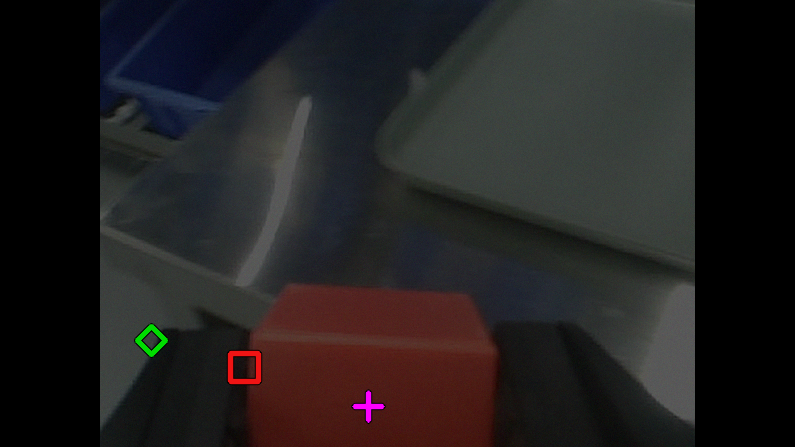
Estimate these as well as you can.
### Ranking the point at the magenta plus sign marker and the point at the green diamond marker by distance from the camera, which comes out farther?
The more distant is the point at the green diamond marker.

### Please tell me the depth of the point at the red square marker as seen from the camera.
4 in.

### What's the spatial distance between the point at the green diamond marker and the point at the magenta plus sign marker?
It's about 50 in.

